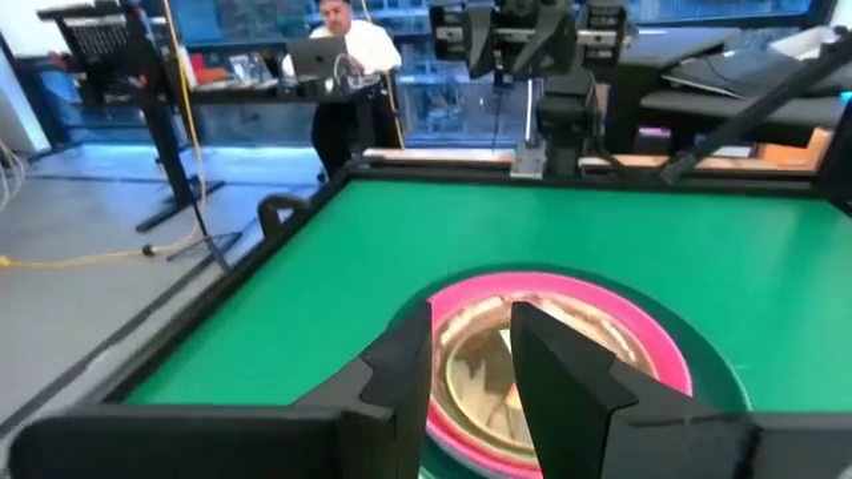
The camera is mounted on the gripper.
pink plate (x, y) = <666, 347>
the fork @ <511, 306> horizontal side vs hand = not found
